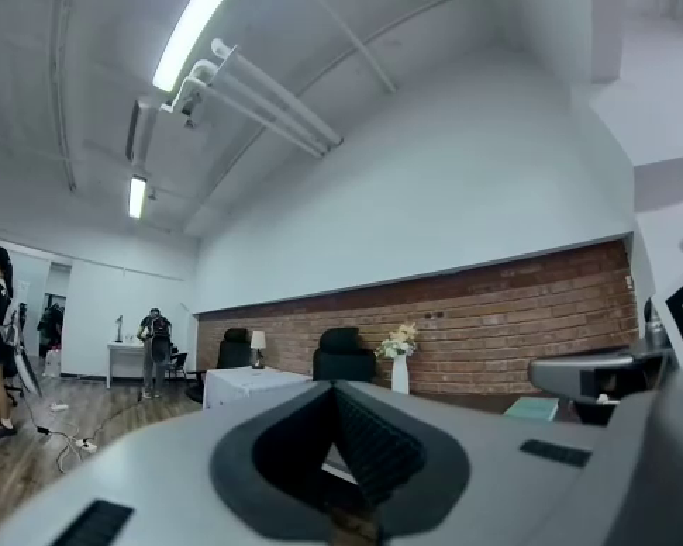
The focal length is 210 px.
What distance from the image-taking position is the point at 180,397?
2.399m

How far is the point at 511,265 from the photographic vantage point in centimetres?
96.6

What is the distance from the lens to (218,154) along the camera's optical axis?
2172 millimetres

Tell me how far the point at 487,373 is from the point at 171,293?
4730mm

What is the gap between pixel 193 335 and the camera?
3449 mm

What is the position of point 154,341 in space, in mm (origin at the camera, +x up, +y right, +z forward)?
(-923, -2563, 2230)

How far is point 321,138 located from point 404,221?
1222mm

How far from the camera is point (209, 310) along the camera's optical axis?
2942mm

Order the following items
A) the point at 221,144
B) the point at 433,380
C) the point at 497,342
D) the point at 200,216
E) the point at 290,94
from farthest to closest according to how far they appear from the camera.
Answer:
the point at 200,216
the point at 221,144
the point at 290,94
the point at 433,380
the point at 497,342

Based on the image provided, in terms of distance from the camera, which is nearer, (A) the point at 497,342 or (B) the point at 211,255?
(A) the point at 497,342

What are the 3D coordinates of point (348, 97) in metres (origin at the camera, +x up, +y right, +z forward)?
(1.612, 0.080, 1.646)

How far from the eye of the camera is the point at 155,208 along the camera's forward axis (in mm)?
2856

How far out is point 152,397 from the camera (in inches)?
83.22

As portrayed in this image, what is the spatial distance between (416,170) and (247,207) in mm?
2298

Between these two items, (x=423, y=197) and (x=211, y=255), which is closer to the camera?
(x=423, y=197)

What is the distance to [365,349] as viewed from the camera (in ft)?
4.269

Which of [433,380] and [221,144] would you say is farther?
[221,144]

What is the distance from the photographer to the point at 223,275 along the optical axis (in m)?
2.795

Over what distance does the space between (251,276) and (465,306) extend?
6.784 feet

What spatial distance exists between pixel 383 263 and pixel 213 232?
344.7cm

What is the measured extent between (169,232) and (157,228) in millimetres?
268

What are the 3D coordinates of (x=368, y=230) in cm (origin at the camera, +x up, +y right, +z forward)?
(29.0, 18.1, 141.2)

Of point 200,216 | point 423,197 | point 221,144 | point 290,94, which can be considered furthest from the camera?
point 200,216
